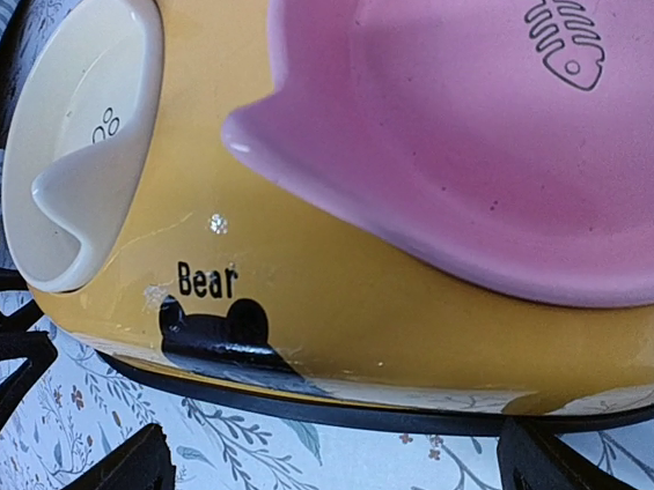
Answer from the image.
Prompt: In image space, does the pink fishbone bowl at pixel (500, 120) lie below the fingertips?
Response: No

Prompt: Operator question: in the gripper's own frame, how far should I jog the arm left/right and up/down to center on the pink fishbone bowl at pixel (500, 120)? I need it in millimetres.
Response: Right 33 mm, then up 79 mm

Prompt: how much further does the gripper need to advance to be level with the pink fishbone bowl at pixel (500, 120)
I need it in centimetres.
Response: 1.4 cm

